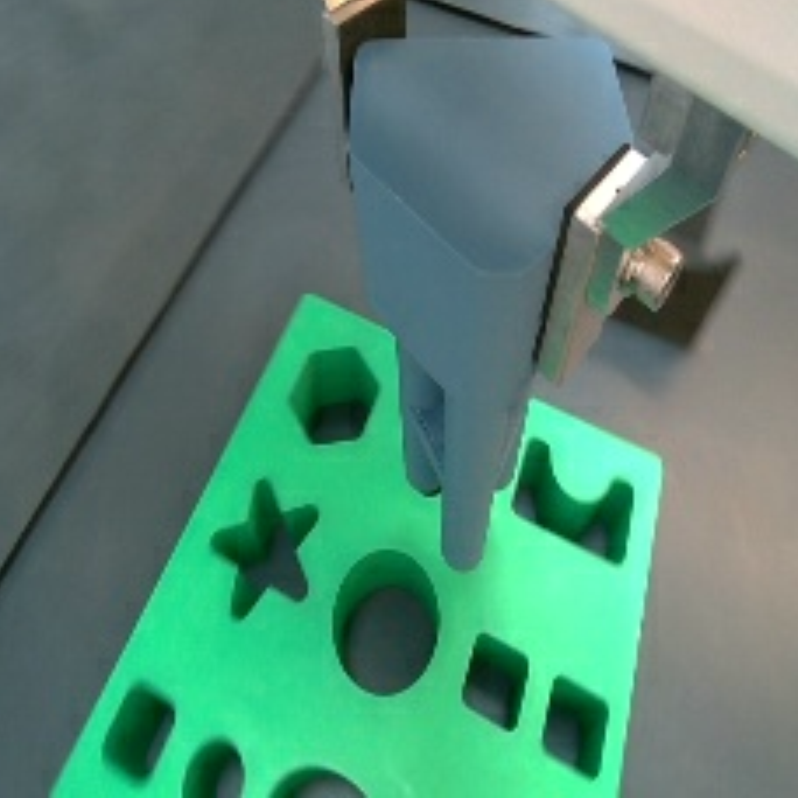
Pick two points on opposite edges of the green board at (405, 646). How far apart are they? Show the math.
True size ≈ 22.8 cm
Edges: (181, 542), (622, 748)
Size in the image = √((622 - 181)² + (748 - 542)²) = 487 px
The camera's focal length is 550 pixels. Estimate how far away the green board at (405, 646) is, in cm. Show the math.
Depth = focal length · true size / size in the image = 550 · 22.8 / 487 = 25.7 cm
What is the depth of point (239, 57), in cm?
46.4
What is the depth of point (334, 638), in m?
0.269
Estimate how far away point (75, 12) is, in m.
0.350
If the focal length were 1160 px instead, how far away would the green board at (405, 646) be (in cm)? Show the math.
Depth = focal length · true size / size in the image = 1160 · 22.8 / 487 = 54.3 cm
